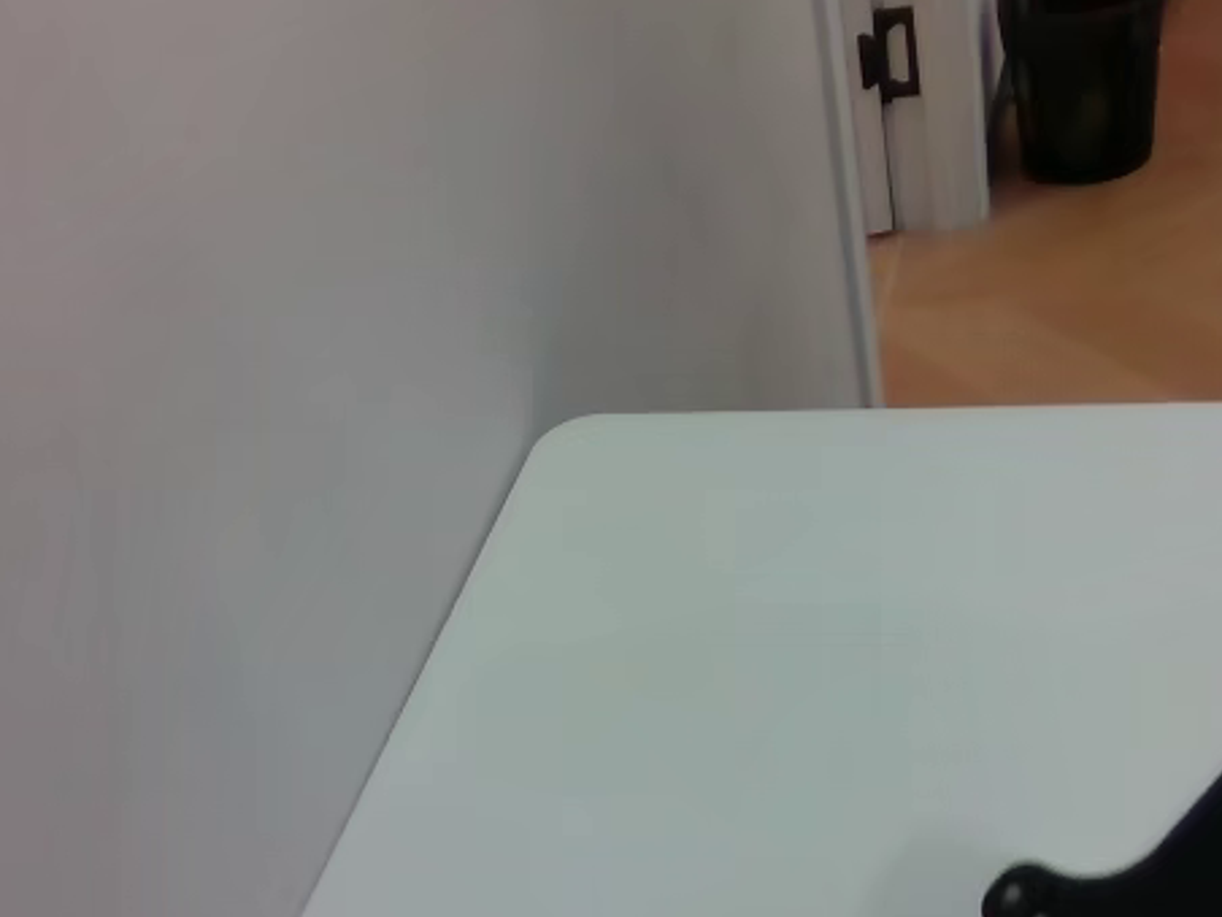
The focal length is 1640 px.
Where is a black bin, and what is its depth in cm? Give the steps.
Position in the image: (1082, 36)
Opposite edges: (1012, 77), (1155, 77)
Size in pixels = 1155 - 1012 = 143 px
True size: about 17.5 cm
Depth = focal length * true size / size in pixels = 1640 * 17.5 / 143 = 200.7 cm
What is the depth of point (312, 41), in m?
0.568
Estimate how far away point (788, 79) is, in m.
1.207
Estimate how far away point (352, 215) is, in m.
0.597
